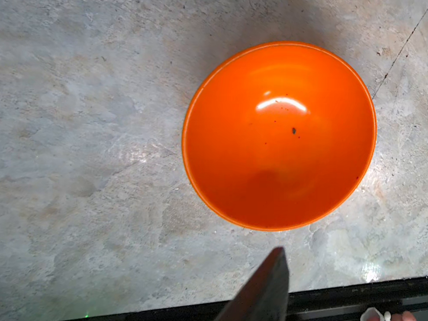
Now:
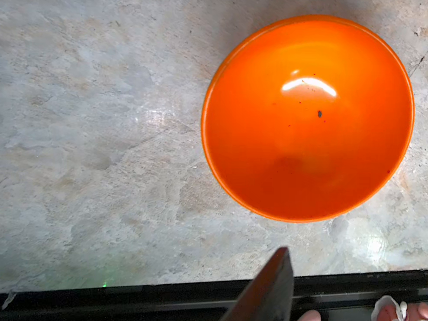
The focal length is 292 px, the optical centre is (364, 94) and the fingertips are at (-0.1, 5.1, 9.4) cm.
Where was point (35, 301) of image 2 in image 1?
out of view
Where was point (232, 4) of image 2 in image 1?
[209, 36]
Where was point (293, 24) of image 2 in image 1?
[263, 49]
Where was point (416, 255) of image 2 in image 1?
[397, 264]
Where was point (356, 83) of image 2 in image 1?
[323, 99]
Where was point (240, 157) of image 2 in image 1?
[219, 173]
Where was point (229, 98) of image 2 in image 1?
[207, 119]
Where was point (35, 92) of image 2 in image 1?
[24, 126]
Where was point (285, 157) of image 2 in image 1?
[262, 171]
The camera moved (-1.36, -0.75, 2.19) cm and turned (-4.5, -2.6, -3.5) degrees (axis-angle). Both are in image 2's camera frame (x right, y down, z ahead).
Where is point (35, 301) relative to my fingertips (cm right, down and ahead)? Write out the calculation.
Same point in image 1: out of view, so can't triangulate
Depth by eye: about 19.6 cm
Right of the camera: about -22.3 cm
Down from the camera: about 13.0 cm
From the fingertips = (right, down, depth) - fingertips = (-22.3, 13.0, 19.6) - (-0.1, 5.1, 9.4) = (-22.2, 7.9, 10.2) cm
Would closing now pinch that exact spot? no
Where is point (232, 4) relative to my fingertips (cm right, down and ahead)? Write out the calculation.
Same point in image 1: (209, 36)
Lens distortion: small
Corrected for the turn = (209, 36) rotated by (4.5, 2.6, 3.5) degrees = (227, 4)
Parallax in x = 227 - 232 = -5 px, too small to triangulate
Depth by eye: about 17.6 cm
Right of the camera: about -8.0 cm
Down from the camera: about -5.1 cm
From the fingertips = (right, down, depth) - fingertips = (-8.0, -5.1, 17.6) - (-0.1, 5.1, 9.4) = (-7.9, -10.2, 8.2) cm
Would closing now pinch that exact spot? no
